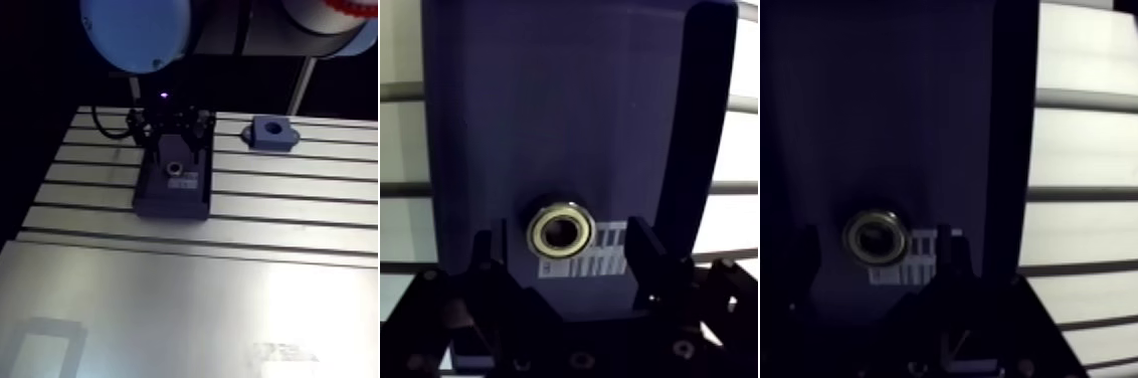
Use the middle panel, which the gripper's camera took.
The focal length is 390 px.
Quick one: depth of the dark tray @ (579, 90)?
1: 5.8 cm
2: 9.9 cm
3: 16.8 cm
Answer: 3
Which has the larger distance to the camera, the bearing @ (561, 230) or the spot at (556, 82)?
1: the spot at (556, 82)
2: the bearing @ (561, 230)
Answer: 2
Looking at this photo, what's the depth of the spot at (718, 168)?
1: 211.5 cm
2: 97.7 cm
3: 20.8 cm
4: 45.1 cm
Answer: 3
